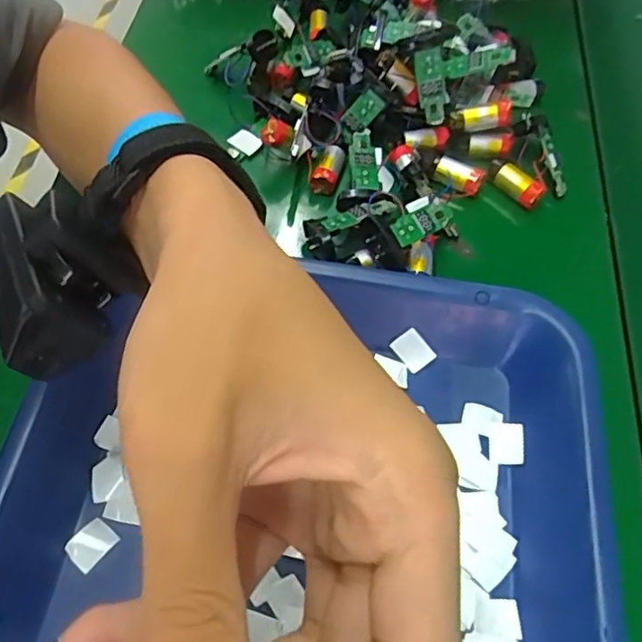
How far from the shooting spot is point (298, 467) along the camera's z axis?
5.09 inches

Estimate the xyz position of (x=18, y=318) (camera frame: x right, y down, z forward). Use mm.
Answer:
(-93, -1, 178)

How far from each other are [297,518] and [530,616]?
0.497 ft

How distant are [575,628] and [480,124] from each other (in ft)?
0.918

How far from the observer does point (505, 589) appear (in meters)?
0.261

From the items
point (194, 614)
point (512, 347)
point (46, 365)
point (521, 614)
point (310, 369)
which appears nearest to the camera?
point (194, 614)

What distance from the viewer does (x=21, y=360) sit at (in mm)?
184

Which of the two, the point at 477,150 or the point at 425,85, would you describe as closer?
the point at 425,85

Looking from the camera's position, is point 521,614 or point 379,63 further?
point 379,63

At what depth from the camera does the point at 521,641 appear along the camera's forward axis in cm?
25.0

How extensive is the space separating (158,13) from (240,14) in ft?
0.233

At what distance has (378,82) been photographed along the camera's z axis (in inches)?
14.74

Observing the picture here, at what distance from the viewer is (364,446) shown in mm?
125

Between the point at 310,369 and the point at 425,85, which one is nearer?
the point at 310,369

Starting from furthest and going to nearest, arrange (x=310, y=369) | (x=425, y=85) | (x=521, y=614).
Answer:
(x=425, y=85), (x=521, y=614), (x=310, y=369)

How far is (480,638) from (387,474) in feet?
0.545

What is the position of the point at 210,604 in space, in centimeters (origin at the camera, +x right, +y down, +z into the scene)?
(-2.1, 5.3, 10.9)

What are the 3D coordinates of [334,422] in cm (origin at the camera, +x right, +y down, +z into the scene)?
(0.3, 2.2, 12.8)

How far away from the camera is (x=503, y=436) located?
0.296 metres

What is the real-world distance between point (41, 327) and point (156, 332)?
67 mm

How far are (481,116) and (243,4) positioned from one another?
9.28 inches

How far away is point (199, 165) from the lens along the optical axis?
18.6 cm

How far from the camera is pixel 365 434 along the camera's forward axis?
0.126m
